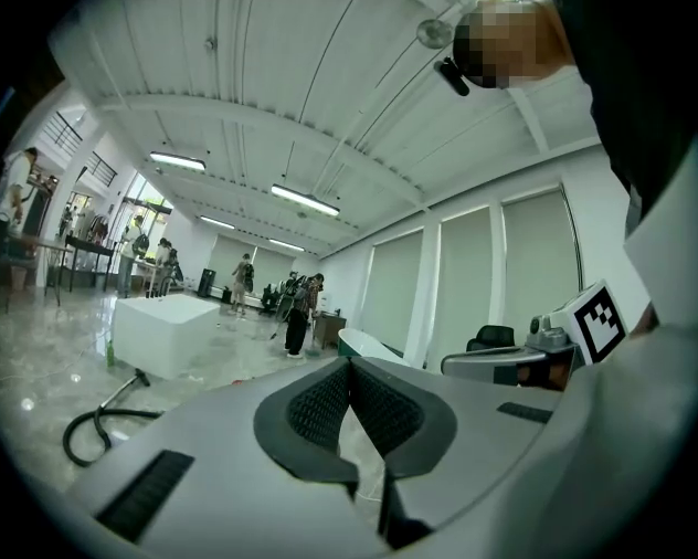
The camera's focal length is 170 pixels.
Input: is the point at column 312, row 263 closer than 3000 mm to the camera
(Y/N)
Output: N
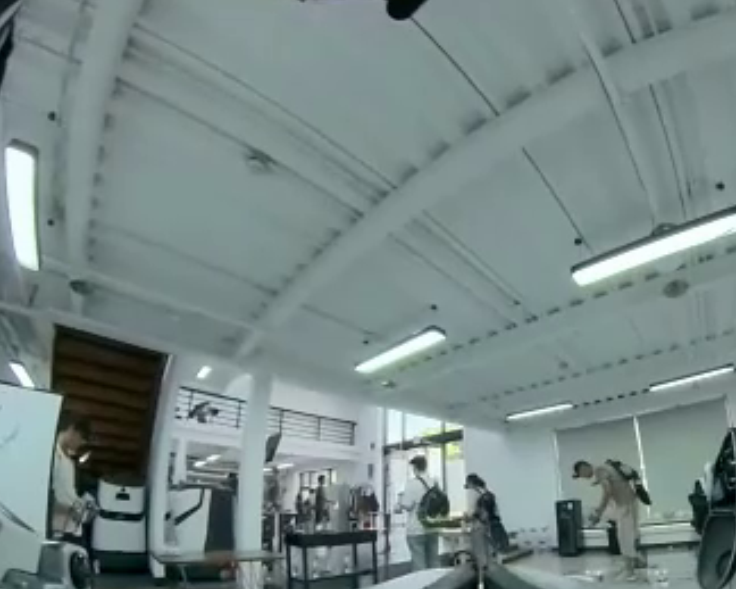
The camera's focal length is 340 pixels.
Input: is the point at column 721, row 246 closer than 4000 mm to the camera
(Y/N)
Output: Y
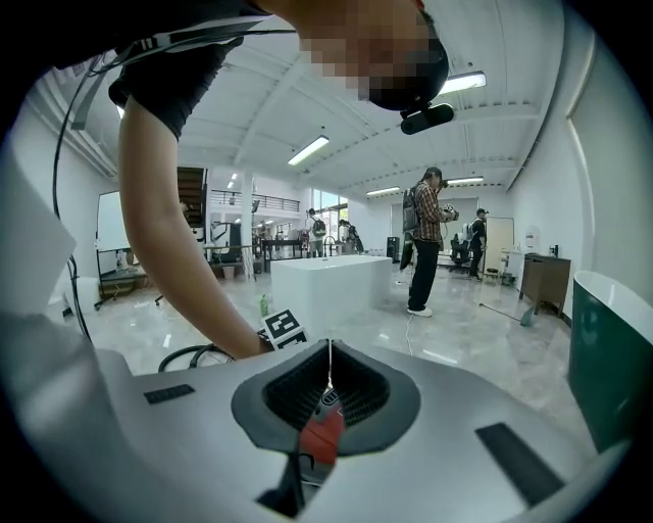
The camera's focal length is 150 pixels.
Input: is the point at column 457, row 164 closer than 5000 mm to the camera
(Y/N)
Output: Y
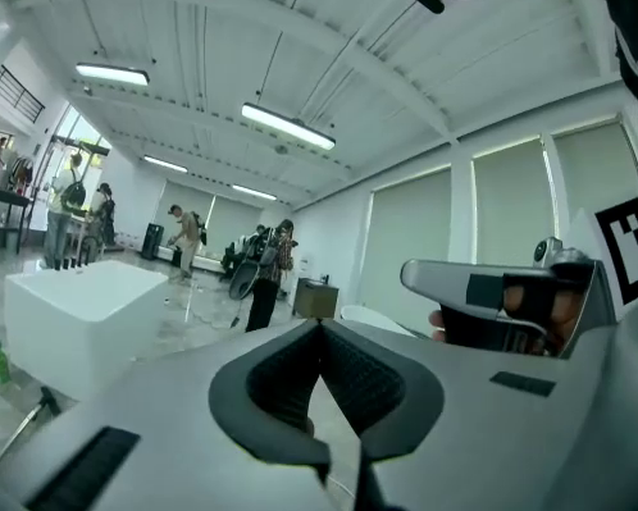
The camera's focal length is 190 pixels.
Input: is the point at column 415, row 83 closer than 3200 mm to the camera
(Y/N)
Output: Y
